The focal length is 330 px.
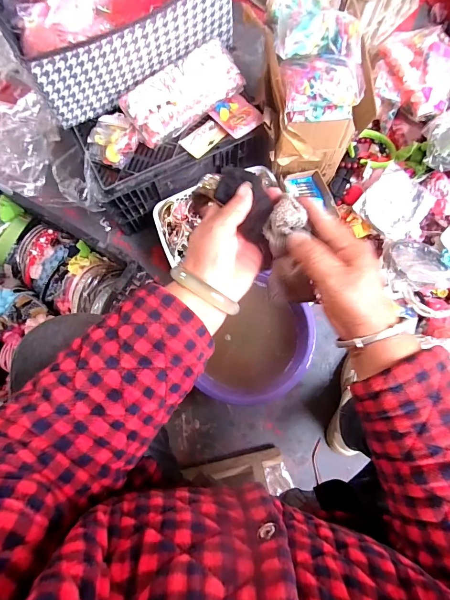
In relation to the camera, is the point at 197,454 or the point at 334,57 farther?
the point at 197,454

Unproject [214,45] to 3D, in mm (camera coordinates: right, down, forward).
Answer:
(-21, -494, 640)

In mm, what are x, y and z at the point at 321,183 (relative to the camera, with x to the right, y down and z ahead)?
(221, -267, 754)

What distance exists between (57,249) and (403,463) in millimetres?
678

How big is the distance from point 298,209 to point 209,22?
554 millimetres

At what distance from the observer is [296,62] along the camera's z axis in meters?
0.591

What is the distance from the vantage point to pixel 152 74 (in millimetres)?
653

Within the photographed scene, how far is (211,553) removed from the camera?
199 mm

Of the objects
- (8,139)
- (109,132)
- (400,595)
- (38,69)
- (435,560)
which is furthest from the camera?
(8,139)

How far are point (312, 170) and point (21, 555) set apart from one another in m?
0.779

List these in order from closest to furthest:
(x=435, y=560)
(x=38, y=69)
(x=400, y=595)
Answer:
1. (x=400, y=595)
2. (x=435, y=560)
3. (x=38, y=69)

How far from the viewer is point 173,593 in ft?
0.556

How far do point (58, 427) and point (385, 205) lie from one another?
820mm

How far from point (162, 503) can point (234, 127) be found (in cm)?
66.1

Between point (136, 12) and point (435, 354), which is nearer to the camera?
point (435, 354)

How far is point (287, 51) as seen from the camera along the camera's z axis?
0.579 meters

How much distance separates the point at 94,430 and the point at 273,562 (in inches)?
6.03

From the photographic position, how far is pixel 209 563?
19.1 centimetres

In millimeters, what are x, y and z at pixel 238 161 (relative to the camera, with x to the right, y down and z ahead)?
(31, -330, 787)

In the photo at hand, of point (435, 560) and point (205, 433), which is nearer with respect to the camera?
point (435, 560)

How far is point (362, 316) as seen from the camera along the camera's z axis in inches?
10.66

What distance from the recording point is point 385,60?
823 millimetres

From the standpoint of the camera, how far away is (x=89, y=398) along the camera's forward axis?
0.261 m
